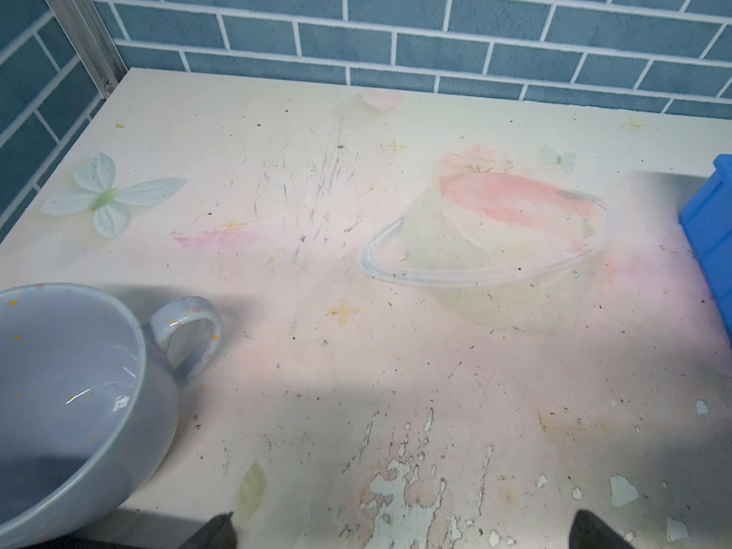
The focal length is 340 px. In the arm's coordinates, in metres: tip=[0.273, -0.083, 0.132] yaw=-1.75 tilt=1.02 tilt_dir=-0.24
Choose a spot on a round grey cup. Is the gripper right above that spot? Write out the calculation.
Round grey cup: at (54, 381)
Going straight down, the gripper lands at: (377, 531)
Gap right in the image ~ -0.198 m
Gap up in the image ~ 0.072 m
Image right, in the arm's axes = (cos(yaw), sin(yaw)) = (cos(-1.75), sin(-1.75)) = (-0.178, -0.984)
Image up, in the arm's axes = (-sin(yaw), cos(yaw)) = (0.984, -0.178)
Move = gap right * image right + gap up * image up = -0.198 * (-0.178, -0.984) + 0.072 * (0.984, -0.178) = (0.106, 0.182) m
Goal = tip + move = (0.273, -0.083) + (0.106, 0.182) = (0.379, 0.099) m
Distance to move = sqrt(0.106**2 + 0.182**2) = 0.211 m
Lined up (within 0.02 m)? 0.211 >= 0.02, so no
